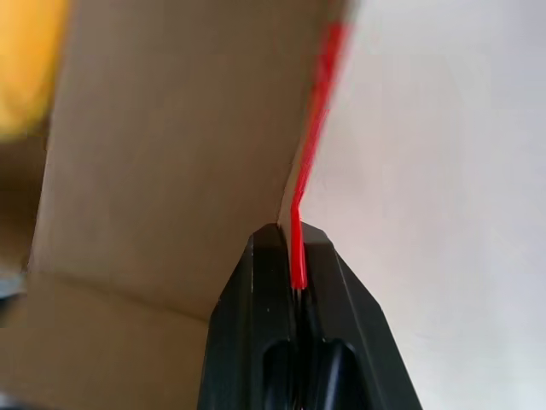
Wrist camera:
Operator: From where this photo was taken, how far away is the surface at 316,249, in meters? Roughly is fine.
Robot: approx. 0.07 m
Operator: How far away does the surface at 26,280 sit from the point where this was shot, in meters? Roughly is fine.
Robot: approx. 0.15 m
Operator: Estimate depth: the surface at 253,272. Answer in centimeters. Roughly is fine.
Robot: approx. 7 cm
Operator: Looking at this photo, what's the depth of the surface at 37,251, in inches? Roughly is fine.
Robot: approx. 6 in
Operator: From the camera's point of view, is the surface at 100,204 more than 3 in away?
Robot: yes
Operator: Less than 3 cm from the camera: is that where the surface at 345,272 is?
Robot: no
